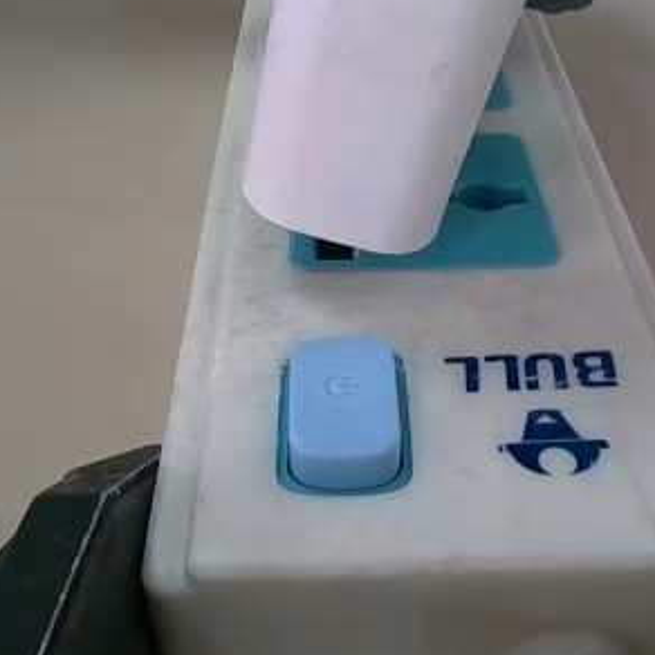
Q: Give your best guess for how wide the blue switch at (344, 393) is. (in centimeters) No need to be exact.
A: My estimate is 1 centimeter.
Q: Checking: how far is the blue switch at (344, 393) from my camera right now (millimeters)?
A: Roughly 86 millimeters from the viewpoint.
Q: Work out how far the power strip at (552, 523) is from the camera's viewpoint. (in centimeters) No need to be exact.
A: The camera is 8 centimeters from the power strip at (552, 523).
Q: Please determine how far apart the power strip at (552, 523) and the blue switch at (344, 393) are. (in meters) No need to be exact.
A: My estimate is 0.02 meters.
